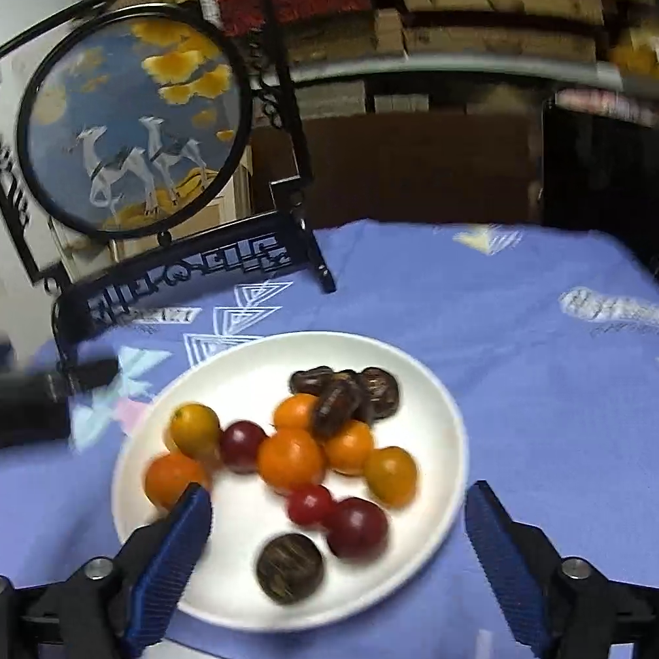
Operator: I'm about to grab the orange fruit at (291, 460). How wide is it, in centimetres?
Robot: Somewhere near 4.4 cm.
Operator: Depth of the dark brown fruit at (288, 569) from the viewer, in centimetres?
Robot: Somewhere near 20.3 cm.
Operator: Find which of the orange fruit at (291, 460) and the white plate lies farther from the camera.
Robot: The white plate is further.
